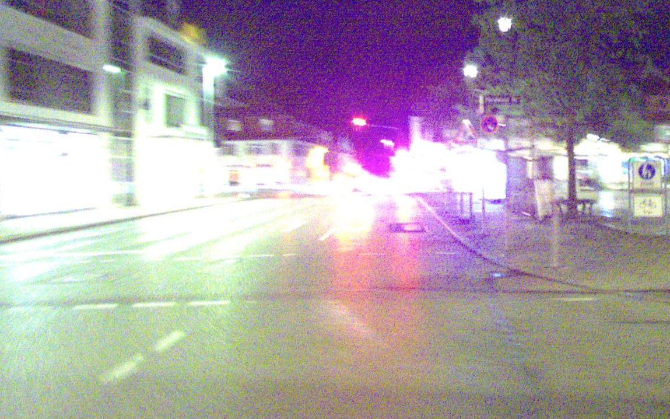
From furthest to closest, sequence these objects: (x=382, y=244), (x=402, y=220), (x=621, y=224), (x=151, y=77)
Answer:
(x=151, y=77), (x=402, y=220), (x=621, y=224), (x=382, y=244)

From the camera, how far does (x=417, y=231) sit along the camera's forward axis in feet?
48.8

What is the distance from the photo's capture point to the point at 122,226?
21066 millimetres

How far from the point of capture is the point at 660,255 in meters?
8.65

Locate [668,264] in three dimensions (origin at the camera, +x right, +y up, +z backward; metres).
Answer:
(4.84, -0.79, -8.08)

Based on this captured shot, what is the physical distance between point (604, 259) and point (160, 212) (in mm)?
22118

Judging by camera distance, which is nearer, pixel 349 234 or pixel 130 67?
pixel 349 234

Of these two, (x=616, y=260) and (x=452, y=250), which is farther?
(x=452, y=250)

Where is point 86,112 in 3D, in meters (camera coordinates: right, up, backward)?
(-11.61, 4.52, -28.57)

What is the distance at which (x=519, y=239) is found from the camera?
11.9m

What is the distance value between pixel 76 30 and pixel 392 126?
29.5 metres

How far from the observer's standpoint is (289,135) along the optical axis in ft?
233

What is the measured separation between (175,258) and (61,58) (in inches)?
738

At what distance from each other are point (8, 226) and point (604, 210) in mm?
19111

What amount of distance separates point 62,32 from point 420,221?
1842cm

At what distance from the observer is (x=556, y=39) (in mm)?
15097

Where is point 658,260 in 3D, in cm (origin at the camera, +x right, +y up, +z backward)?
(488, -76, -841)

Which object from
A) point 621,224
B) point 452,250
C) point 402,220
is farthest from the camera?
point 402,220

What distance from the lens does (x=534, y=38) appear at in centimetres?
1341

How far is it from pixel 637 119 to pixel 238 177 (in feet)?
159

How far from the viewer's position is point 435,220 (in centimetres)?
1816

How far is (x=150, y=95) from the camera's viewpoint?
34717 millimetres

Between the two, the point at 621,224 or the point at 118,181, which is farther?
the point at 118,181
